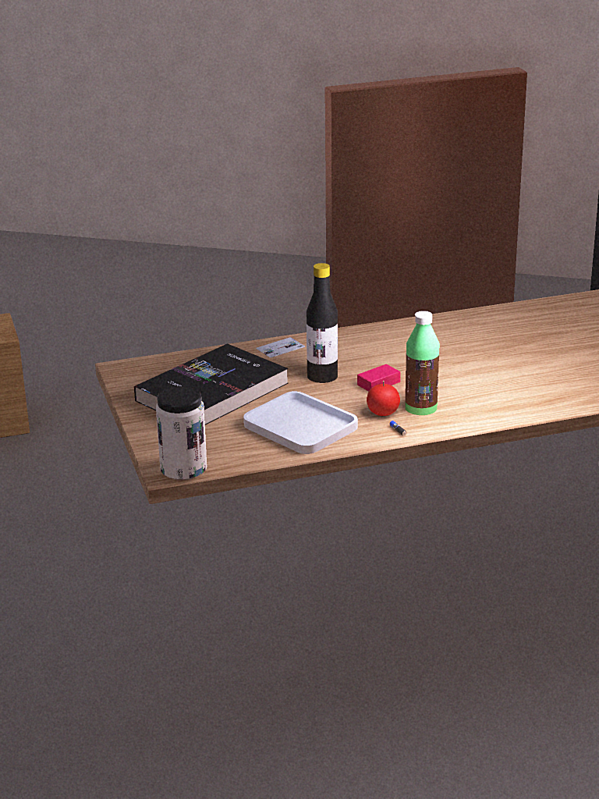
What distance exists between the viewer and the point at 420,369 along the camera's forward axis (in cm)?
262.5

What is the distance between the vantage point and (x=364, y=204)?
439.7cm

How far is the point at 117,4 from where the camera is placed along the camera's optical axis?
200.68 inches

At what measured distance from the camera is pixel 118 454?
4.08 meters

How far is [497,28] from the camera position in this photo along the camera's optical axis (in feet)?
15.77

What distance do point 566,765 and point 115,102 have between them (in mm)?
3203

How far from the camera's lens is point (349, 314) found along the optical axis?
4.55m

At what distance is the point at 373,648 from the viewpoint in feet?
10.77

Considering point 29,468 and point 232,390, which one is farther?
point 29,468

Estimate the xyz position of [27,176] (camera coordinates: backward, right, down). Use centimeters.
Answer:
(-550.3, -103.6, -84.8)

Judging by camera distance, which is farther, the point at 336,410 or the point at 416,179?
the point at 416,179

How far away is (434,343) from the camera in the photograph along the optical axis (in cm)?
261.5

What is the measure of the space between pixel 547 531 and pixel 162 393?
156.0 centimetres

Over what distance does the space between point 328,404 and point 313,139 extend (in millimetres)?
2642

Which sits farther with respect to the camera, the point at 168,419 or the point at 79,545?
the point at 79,545

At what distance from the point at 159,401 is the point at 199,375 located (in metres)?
0.34

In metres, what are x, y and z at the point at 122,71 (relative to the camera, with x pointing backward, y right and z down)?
(-5.209, -0.640, -1.183)
